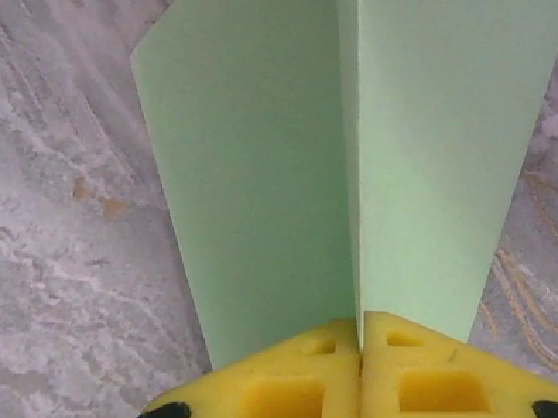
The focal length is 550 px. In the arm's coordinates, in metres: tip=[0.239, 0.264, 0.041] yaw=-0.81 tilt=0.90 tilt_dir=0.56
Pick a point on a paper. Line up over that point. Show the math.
Paper: pixel (445, 64)
Where the gripper would land: (331, 352)
Error right in the image: about 0.031 m
Error up in the image: about 0.073 m
Image right, in the arm's axes = (cos(yaw), sin(yaw)) = (cos(-0.81), sin(-0.81)) = (0.689, -0.724)
Image up, in the arm's axes = (-sin(yaw), cos(yaw)) = (0.724, 0.689)
Move = error right * image right + error up * image up = 0.031 * (0.689, -0.724) + 0.073 * (0.724, 0.689) = (0.074, 0.028) m
Target = tip + move = (0.239, 0.264) + (0.074, 0.028) = (0.313, 0.292) m
Distance to move = sqrt(0.074^2 + 0.028^2) = 0.079 m
Lined up to begin with (within 0.02 m)? 0.079 >= 0.02, so no
